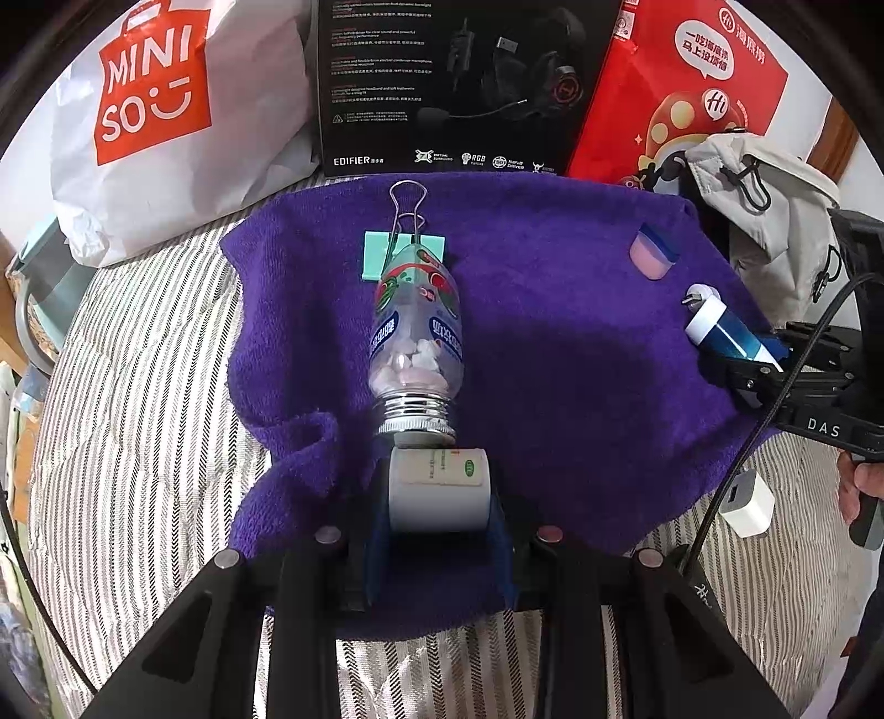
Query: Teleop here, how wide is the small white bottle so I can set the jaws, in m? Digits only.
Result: 0.030
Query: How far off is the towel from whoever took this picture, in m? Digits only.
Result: 0.164
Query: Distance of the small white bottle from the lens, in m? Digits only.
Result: 0.094
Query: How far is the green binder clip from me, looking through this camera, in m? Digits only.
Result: 0.162
